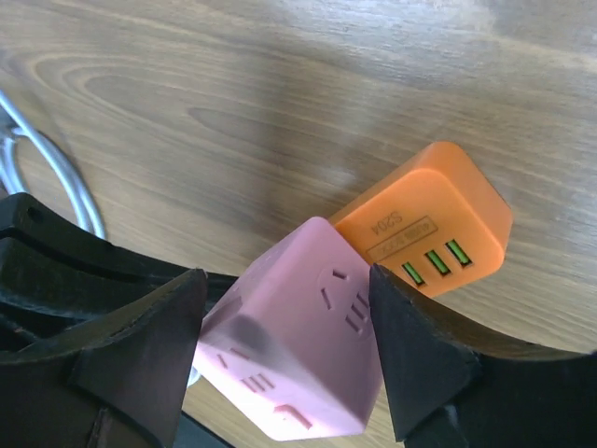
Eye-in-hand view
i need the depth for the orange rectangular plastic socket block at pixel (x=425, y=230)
About 0.136 m from the camera.

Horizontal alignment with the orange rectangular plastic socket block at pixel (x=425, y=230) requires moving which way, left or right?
Hmm, right.

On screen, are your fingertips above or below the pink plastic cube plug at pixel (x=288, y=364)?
The fingertips appear above the pink plastic cube plug at pixel (x=288, y=364) in the shot.

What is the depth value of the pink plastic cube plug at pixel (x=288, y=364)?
0.121 m from the camera.

